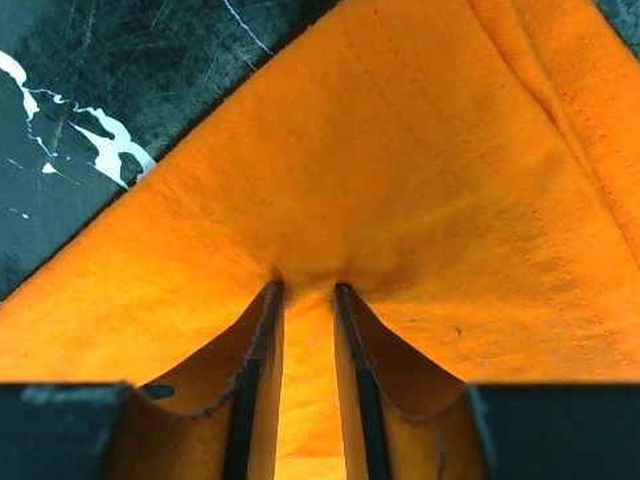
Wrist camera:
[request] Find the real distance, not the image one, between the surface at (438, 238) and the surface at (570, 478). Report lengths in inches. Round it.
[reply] ~4 in.
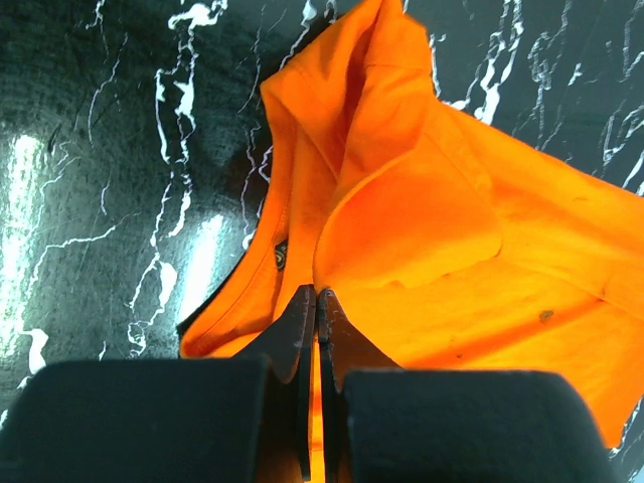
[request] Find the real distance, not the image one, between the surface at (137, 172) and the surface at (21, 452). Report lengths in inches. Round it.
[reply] ~8 in.
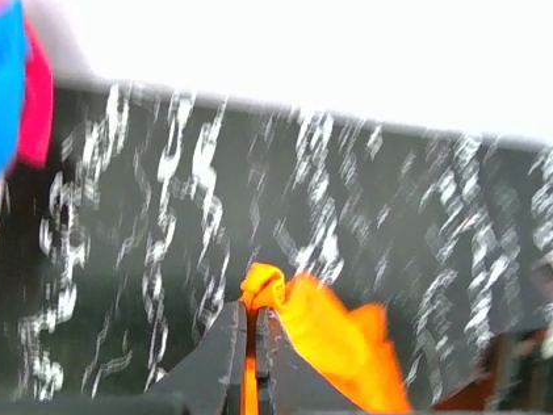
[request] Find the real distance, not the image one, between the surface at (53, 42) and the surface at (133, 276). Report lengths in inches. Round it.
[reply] ~10 in.
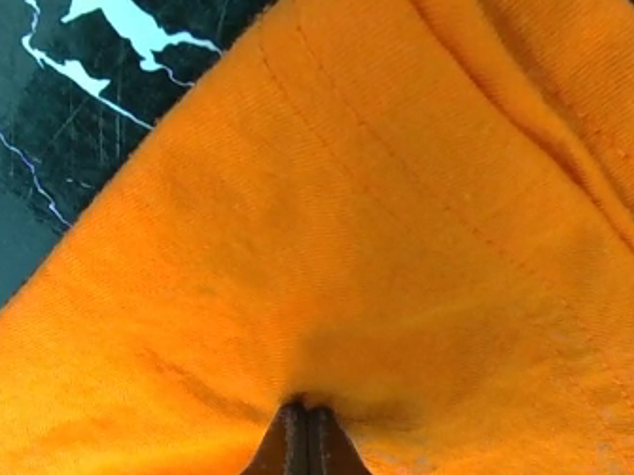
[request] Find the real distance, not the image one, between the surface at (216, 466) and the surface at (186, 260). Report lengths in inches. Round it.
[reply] ~2 in.
